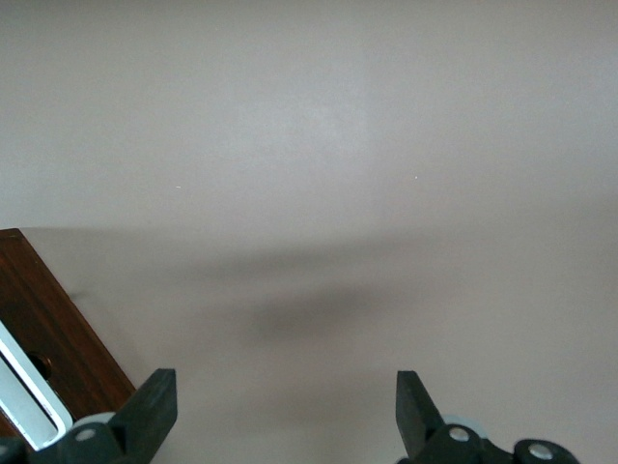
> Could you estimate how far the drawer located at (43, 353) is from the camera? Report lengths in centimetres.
Roughly 46.0 cm
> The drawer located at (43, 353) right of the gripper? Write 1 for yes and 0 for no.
0
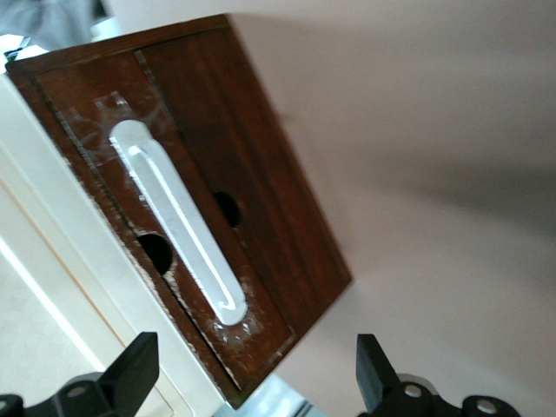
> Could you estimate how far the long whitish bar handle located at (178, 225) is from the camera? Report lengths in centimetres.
Roughly 30.2 cm
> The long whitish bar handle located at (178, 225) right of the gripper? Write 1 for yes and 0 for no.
0
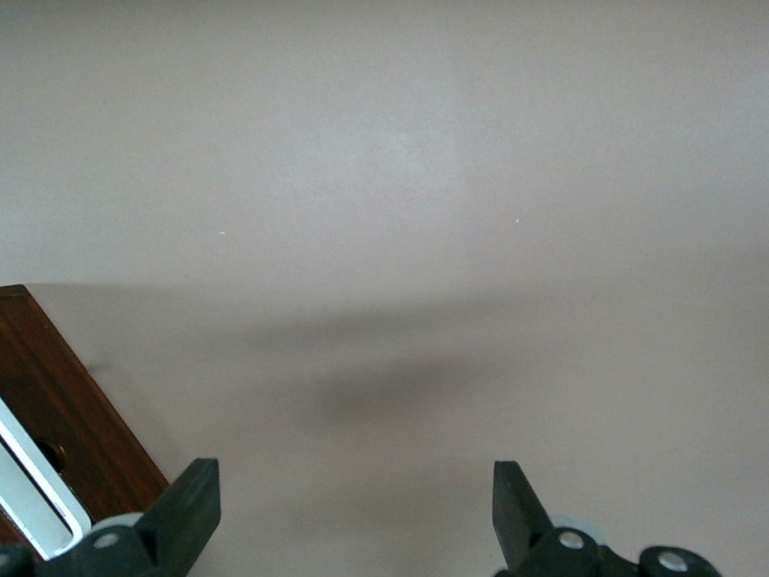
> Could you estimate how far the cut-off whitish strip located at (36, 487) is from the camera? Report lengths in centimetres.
Roughly 39.7 cm
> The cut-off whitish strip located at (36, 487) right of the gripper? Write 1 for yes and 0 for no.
0
